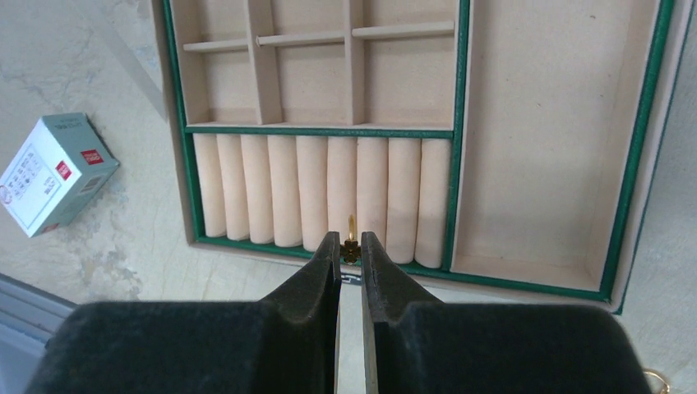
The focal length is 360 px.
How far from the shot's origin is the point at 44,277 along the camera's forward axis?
38.8 centimetres

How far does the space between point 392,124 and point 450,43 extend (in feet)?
0.140

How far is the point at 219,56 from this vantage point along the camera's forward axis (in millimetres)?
197

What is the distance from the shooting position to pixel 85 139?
11.28 inches

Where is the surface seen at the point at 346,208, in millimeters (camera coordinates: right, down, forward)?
(-4, 3, 181)

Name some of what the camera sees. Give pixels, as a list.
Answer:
- beige ring rolls [320,185]
- small gold ring [351,234]

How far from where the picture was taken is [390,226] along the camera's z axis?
6.90 inches

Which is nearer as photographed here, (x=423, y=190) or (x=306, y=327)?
(x=306, y=327)

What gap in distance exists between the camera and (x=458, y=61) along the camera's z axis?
141 millimetres

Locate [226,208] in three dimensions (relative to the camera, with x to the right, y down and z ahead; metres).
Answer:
(-0.074, 0.003, 0.206)

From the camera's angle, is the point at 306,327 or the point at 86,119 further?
the point at 86,119

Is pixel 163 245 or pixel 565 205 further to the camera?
pixel 163 245

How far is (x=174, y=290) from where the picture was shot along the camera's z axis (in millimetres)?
323

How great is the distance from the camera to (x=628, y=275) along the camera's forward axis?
141 millimetres

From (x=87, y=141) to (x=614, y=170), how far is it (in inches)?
13.98

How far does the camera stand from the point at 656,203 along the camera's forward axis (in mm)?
182

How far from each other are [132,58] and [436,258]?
0.265m

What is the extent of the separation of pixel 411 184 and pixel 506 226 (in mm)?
51
